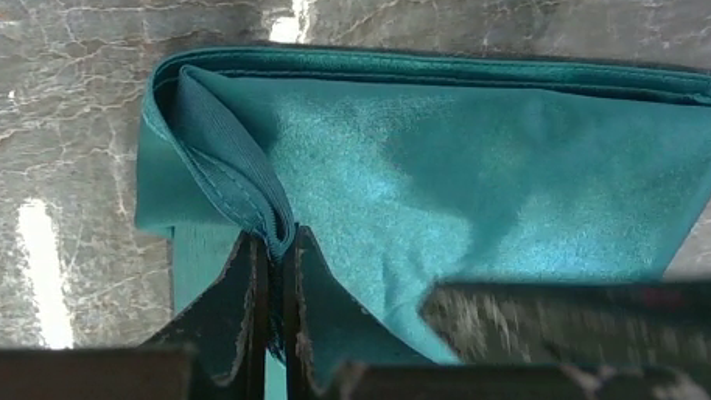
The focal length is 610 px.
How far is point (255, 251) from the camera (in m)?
0.128
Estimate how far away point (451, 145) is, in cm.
18.1
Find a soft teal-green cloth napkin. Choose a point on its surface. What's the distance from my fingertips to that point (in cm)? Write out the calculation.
Where the fingertips would meet: at (278, 242), depth ≈ 14.9 cm
Soft teal-green cloth napkin: at (427, 170), depth ≈ 18.5 cm
Forward = object depth − fingertip depth = 18.5 − 14.9 = 3.6 cm
Right of the fingertips ≈ 4.4 cm
Down from the fingertips ≈ -1.7 cm
Straight-line distance = √(forward² + right² + down²) = √(3.6² + 4.4² + (-1.7)²) = 5.9 cm
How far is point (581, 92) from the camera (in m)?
0.181
